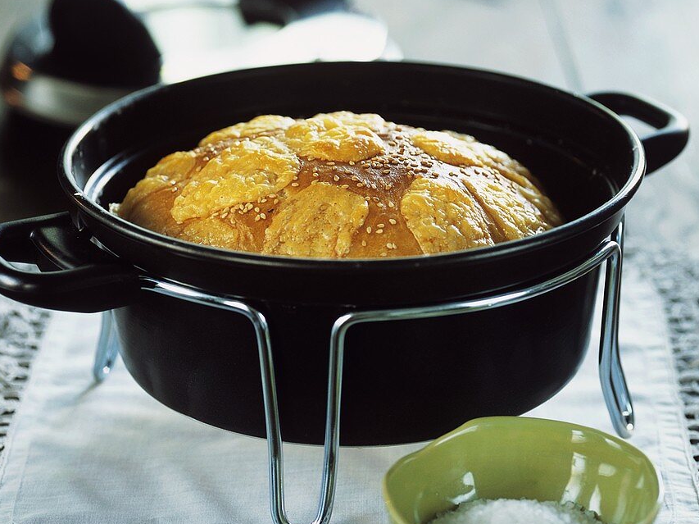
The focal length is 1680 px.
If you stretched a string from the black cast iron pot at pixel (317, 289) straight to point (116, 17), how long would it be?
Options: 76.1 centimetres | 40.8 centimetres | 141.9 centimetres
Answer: 40.8 centimetres
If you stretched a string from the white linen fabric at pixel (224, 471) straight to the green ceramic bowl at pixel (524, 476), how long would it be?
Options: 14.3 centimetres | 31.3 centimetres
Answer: 14.3 centimetres
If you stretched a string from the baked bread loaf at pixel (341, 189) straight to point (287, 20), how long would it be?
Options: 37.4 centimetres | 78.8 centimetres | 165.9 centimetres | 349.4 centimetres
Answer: 37.4 centimetres
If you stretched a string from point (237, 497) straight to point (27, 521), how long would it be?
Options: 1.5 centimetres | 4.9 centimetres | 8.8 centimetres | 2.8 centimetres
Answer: 8.8 centimetres
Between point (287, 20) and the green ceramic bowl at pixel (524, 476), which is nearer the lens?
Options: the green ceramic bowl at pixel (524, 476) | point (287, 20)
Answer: the green ceramic bowl at pixel (524, 476)
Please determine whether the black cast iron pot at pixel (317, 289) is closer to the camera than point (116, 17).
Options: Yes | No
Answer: Yes
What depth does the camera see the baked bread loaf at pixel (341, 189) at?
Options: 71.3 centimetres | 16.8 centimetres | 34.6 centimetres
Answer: 71.3 centimetres
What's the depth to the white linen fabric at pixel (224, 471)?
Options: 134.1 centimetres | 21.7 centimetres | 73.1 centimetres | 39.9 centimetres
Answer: 73.1 centimetres
